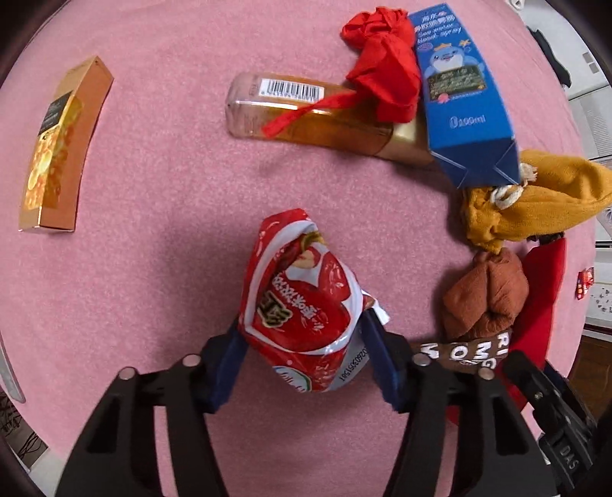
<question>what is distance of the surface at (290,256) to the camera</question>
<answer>About 9.7 cm from the camera.</answer>
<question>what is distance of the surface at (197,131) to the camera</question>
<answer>About 10.8 cm from the camera.</answer>
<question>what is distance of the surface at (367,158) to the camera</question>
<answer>About 12.3 cm from the camera.</answer>
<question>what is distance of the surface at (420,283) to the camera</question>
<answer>About 12.9 cm from the camera.</answer>
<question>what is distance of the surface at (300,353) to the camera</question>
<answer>About 9.1 cm from the camera.</answer>
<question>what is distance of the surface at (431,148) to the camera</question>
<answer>About 9.2 cm from the camera.</answer>
